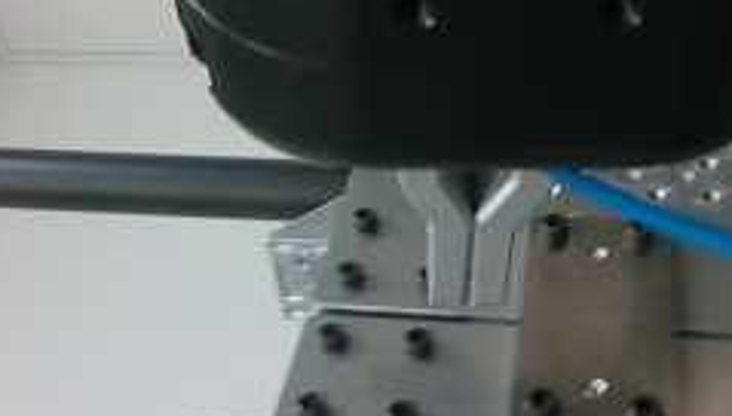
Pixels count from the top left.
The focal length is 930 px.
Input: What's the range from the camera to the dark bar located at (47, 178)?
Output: 45.8 cm
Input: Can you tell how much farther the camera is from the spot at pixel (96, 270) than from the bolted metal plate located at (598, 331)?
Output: 108.6 cm
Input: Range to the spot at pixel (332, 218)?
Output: 38.1 cm
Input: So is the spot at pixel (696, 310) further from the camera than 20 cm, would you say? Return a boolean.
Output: true
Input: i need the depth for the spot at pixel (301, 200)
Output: 42.9 cm
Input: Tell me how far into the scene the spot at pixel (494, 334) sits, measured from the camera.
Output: 30.9 cm
